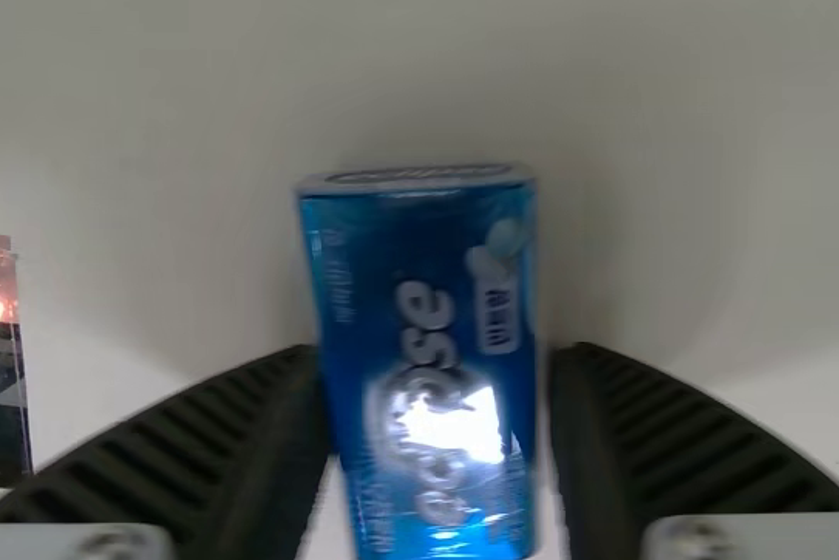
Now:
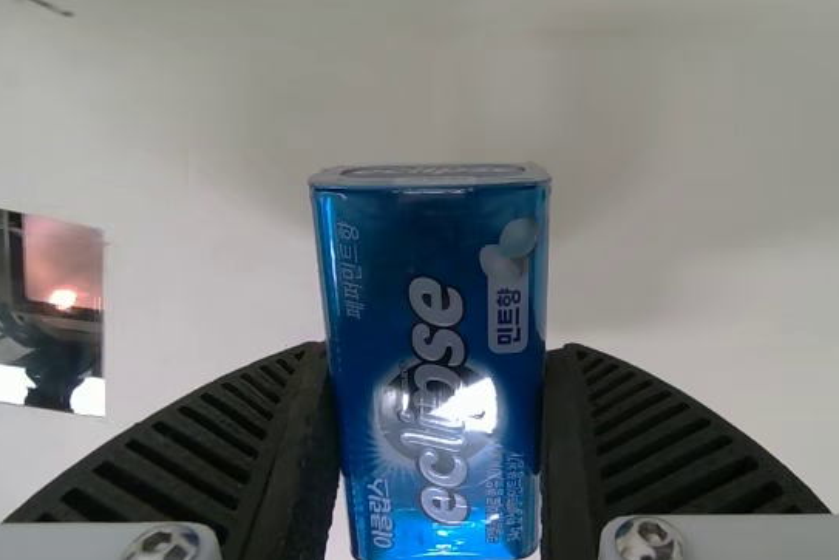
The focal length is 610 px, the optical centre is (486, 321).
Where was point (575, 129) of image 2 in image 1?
[711, 90]
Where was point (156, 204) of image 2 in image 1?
[92, 202]
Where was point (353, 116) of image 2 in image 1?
[384, 69]
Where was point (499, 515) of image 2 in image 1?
moved
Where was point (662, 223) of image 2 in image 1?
[819, 226]
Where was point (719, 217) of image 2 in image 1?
out of view
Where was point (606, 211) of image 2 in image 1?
[744, 209]
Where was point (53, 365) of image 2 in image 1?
out of view
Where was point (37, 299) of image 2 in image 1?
out of view
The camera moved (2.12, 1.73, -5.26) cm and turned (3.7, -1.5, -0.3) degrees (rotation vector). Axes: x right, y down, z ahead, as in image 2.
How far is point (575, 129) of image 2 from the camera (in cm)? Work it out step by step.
Same point in image 1: (711, 90)
Lens distortion: small
Corrected for the turn = (711, 90) rotated by (-3.7, 1.5, 0.3) degrees = (725, 133)
Disparity in x = 725 − 575 = 150 px
Pixels from centre = 725 − 486 = 239 px
Depth = (focal length × move right − pixels from centre × move ahead) ÷ disparity = (610 × 2.12 − 239 × (-5.26)) ÷ 150 = (1293.2 − (-1257.14)) ÷ 150 = 2550.34 ÷ 150 = 17.0 cm
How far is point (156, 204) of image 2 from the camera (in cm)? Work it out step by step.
Same point in image 1: (92, 202)
Lens distortion: small
Corrected for the turn = (92, 202) rotated by (-3.7, 1.5, 0.3) degrees = (119, 242)
Disparity in y = 242 − 204 = 38 px
Pixels from centre = 242 − 321 = -79 px
Depth = (focal length × move down − pixels from centre × move ahead) ÷ disparity = (610 × 1.73 − (-79) × (-5.26)) ÷ 38 = (1055.3 − 415.54) ÷ 38 = 639.76 ÷ 38 = 16.8 cm
